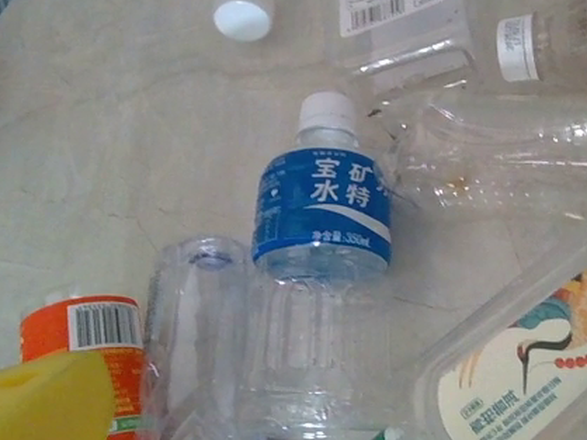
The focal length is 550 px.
If this photo were mirrored by mistake, on which side of the blue-labelled bottle at (322, 201) would the crane label at (551, 370) appear, right or left? Answer: left
Suppose the blue-labelled bottle at (322, 201) leans over sideways onto the crane label at (551, 370). Which side of the blue-labelled bottle at (322, 201) should be propped, right or left, camera's view? Answer: right
With pixel rows counted downward from the top edge, which has the smaller row number, the blue-labelled bottle at (322, 201) or the crane label at (551, 370)? Answer: the blue-labelled bottle
